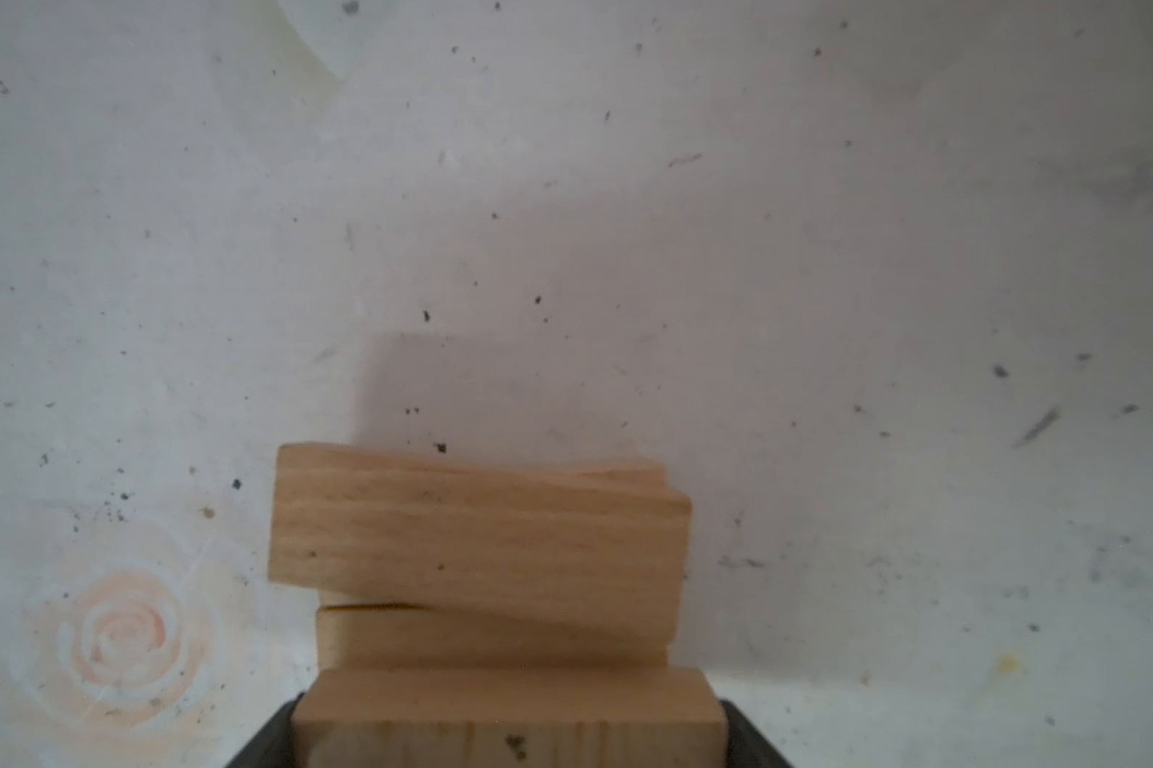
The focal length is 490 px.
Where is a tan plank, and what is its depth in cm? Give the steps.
Pixel: (432, 756)
Edge pixels: (296, 756), (724, 756)
Size in the image = 724 - 296 = 428 px
True size ~ 7.2 cm
Distance = focal length * true size / size in the image = 490 * 7.2 / 428 = 8.2 cm
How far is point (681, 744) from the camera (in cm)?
8.1
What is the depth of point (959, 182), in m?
0.105
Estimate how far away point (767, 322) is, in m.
0.110
